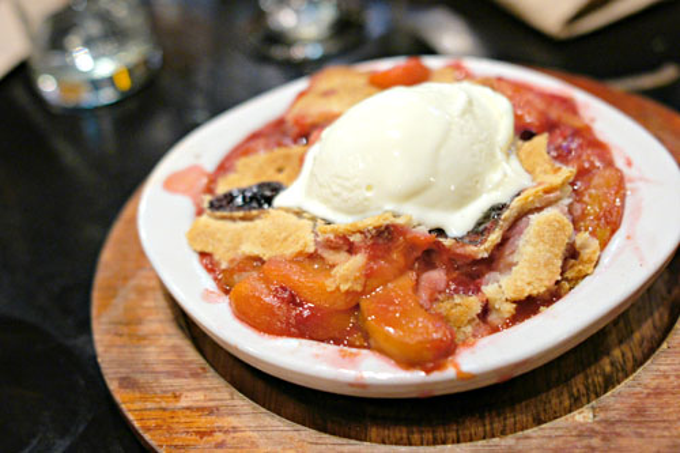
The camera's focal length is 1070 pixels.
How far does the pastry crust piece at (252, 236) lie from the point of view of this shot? About 28.7 cm from the camera.
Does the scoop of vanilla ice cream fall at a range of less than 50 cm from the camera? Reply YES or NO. YES
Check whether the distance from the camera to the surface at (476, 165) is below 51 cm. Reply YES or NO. YES
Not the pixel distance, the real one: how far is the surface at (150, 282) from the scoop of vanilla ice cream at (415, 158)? Somewhere around 9.3 cm.
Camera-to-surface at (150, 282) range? The camera is 32.0 cm from the surface at (150, 282).
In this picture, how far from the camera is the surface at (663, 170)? 29.3 cm or so.
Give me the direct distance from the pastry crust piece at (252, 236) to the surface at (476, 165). It comes to 6.3 cm.
